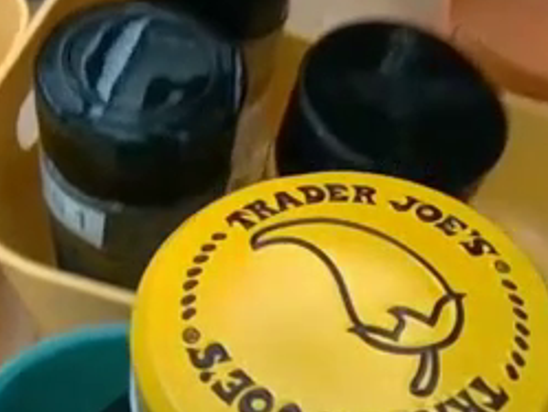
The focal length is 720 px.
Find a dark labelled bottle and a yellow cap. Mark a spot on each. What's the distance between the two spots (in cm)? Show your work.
Dark labelled bottle: pixel (139, 76), depth ~ 14.1 cm
Yellow cap: pixel (351, 340), depth ~ 6.8 cm
Difference across the image ~ 5.5 cm
Depth difference = 14.1 - 6.8 = 7.3 cm
Distance = sqrt(difference across the image**2 + depth difference**2) = sqrt(5.5**2 + 7.3**2) = 9.1 cm
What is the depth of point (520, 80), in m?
0.244
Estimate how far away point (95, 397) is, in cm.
14.4
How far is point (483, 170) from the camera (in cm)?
13.3
